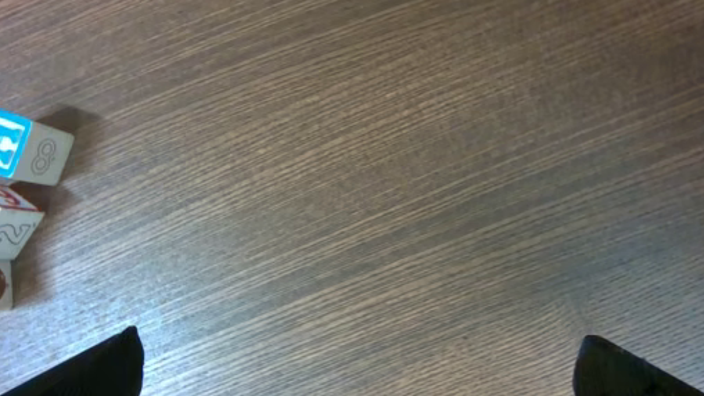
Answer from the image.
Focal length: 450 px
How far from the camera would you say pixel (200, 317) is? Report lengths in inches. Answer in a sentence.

The distance between the lens and pixel (200, 317) is 9 inches.

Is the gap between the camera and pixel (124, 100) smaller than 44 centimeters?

yes

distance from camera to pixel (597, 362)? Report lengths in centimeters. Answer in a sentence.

The depth of pixel (597, 362) is 9 centimeters.

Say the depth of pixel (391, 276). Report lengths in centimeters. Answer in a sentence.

The z-distance from the camera to pixel (391, 276) is 22 centimeters.

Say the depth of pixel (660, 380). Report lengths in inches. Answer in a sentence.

Pixel (660, 380) is at a depth of 3 inches.

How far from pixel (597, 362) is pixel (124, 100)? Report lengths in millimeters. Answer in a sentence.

The 3D distance between pixel (124, 100) and pixel (597, 362) comes to 252 millimeters.

